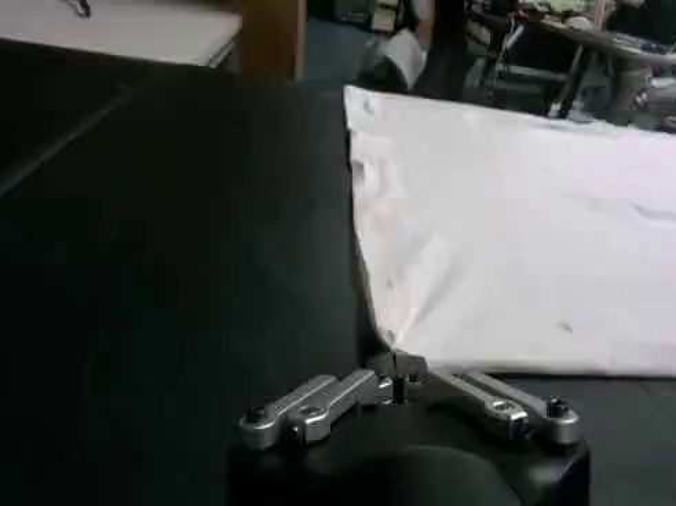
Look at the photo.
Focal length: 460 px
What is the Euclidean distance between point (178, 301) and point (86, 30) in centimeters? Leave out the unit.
68.7
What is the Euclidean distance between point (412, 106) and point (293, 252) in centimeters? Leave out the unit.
35.5
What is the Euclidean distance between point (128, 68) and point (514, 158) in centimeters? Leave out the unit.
47.6
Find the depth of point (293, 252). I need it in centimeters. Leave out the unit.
31.0
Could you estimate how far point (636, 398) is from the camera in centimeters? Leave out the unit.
22.6
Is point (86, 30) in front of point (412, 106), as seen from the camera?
no
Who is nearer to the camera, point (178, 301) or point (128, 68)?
point (178, 301)
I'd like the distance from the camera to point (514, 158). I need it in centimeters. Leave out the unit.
47.4
